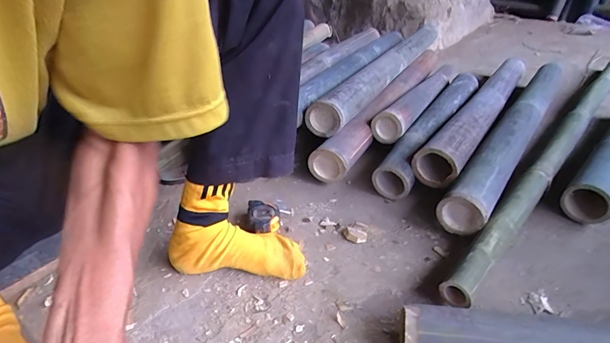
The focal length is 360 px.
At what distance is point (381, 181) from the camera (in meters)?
0.70

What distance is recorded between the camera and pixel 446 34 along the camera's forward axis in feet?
5.66

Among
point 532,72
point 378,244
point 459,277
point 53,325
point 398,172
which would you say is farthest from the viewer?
point 532,72

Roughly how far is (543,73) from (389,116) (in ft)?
2.09

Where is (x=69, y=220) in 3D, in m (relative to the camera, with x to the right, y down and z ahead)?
(-0.185, 0.038, 0.281)

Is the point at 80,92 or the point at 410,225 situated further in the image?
the point at 410,225

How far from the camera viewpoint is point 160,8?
0.22 meters

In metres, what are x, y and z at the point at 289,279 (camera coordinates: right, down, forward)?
(-0.024, 0.165, 0.547)

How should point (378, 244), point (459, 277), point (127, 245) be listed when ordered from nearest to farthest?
point (127, 245) < point (459, 277) < point (378, 244)

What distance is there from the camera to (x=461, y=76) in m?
1.08

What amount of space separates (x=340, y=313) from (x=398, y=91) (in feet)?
2.24

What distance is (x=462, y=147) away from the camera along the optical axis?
660mm

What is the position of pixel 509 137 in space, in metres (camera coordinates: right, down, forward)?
(0.404, -0.067, 0.710)

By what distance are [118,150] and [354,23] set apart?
1610mm

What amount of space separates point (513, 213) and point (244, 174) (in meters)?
0.42

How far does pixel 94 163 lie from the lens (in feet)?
0.99

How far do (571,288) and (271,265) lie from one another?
41.9cm

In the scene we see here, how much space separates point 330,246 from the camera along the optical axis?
0.61 m

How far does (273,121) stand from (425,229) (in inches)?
12.94

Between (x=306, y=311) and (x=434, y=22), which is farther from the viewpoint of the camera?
(x=434, y=22)

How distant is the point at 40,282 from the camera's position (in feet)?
1.83

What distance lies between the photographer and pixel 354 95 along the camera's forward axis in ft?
2.60

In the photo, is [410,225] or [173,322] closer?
[173,322]
